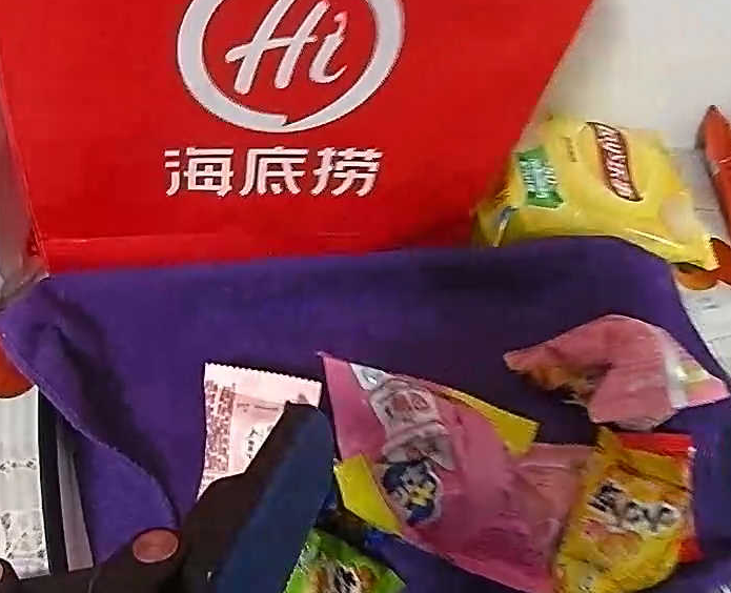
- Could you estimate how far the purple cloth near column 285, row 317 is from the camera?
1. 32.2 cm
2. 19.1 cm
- 1
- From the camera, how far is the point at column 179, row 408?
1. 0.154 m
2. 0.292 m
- 2
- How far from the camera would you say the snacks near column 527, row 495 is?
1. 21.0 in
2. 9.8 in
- 2
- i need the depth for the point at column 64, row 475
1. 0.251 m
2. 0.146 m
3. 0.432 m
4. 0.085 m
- 1
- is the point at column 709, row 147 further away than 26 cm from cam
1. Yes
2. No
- 1
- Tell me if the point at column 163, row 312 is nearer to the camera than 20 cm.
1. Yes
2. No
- 2
